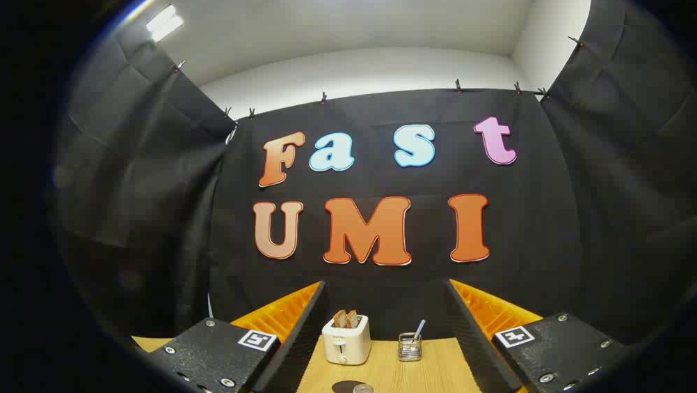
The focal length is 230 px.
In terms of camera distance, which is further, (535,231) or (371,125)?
(371,125)

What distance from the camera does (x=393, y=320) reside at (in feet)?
2.441

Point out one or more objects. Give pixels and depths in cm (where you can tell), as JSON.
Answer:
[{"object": "white toaster", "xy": [346, 341], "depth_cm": 53.8}, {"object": "dark round coaster", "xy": [345, 387]}, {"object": "small wire holder", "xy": [410, 346]}, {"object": "wooden table", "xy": [435, 384]}]

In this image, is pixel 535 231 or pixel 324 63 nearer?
pixel 535 231

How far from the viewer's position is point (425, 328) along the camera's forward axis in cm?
69.8

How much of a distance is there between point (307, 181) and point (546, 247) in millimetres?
1131

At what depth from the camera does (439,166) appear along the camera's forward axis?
36.34 inches

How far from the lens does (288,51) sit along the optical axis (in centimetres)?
224.1

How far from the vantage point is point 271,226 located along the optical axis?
1063 mm

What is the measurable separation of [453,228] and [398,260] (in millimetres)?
255

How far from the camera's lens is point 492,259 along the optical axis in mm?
715

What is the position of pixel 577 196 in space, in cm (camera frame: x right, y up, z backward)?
(98.0, -1.3, -61.1)

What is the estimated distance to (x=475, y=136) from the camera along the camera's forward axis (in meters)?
0.932

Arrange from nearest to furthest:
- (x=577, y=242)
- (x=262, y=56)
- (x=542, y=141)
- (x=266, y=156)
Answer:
(x=577, y=242) < (x=542, y=141) < (x=266, y=156) < (x=262, y=56)

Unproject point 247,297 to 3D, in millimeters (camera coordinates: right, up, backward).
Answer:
(-538, -579, -977)

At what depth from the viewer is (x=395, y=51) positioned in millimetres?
2033

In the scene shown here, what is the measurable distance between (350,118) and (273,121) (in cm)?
57.6

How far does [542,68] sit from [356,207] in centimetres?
223.1
